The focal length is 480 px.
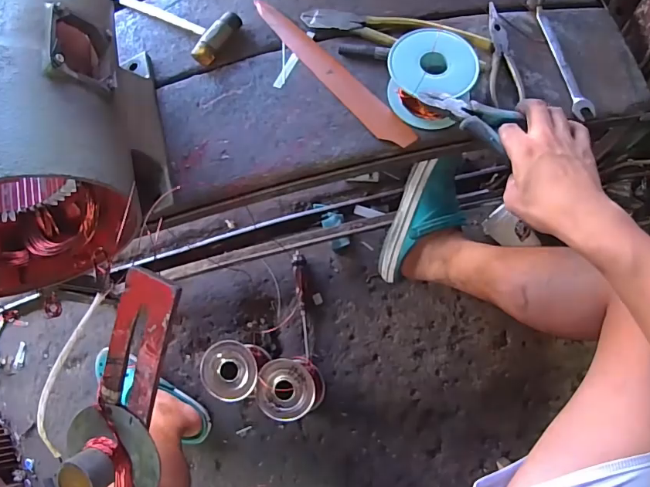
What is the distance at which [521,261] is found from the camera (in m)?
0.580

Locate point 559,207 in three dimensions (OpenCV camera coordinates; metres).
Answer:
(0.201, -0.034, 0.376)

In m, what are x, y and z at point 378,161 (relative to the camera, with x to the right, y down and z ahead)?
(0.062, -0.099, 0.562)

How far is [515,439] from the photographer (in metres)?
0.796

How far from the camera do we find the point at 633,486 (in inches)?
14.26

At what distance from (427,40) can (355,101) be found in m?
0.117

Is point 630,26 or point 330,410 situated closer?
point 630,26

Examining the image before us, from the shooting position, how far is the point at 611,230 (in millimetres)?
346

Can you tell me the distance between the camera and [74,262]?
0.530 m

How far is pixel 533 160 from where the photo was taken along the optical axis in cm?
39.3

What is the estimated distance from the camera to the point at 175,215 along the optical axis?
0.586 m

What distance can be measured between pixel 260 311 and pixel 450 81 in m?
0.603

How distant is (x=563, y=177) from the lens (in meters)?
0.379

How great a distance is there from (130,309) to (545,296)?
46.9 cm

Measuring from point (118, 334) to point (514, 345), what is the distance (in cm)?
70.9

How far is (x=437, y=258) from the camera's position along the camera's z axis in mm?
737

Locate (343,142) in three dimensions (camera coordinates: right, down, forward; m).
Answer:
(0.020, -0.119, 0.554)

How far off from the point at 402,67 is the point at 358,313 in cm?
51.3

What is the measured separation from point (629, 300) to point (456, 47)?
33.0 cm
